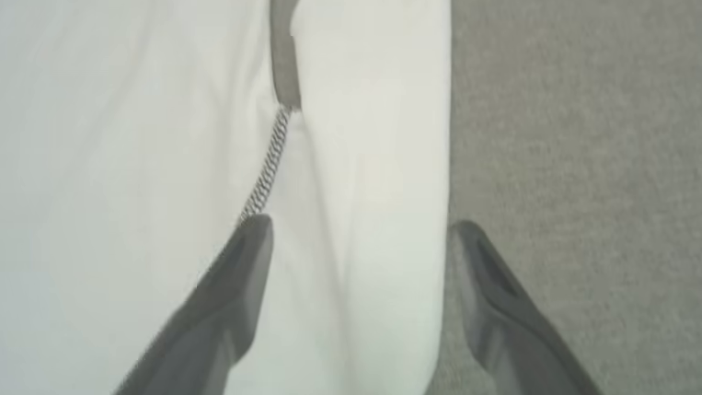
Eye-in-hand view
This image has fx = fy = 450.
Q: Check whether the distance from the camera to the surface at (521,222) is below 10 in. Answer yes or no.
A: Yes
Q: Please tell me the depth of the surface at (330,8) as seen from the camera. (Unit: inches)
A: 8.3 in
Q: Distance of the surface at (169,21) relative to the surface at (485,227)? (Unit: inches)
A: 7.7 in
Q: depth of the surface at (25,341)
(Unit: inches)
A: 7.2 in
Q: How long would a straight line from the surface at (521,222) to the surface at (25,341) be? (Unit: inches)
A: 8.1 in
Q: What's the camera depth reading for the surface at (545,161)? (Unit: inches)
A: 7.0 in
